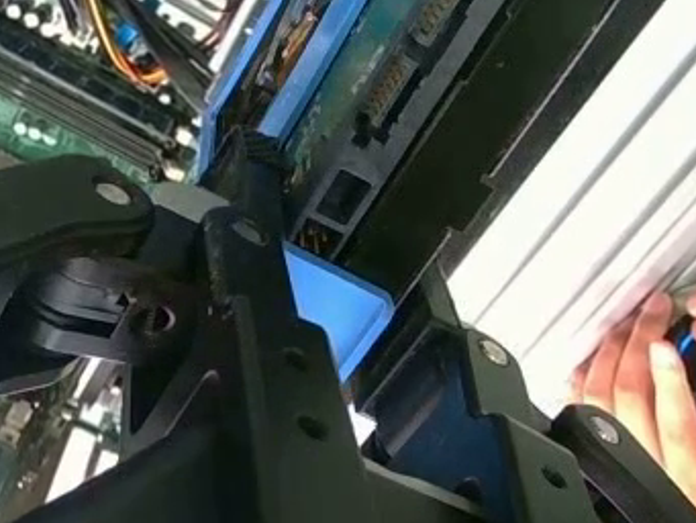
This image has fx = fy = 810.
Along the camera's viewing axis, point (311, 152) is 14.0 centimeters out.
Along the camera's viewing axis, point (501, 348) is 13.0 centimeters out.
Along the camera's viewing axis, point (76, 146) is 41.3 centimeters out.
Along the camera's viewing axis, point (145, 174) is 41.5 centimeters out.
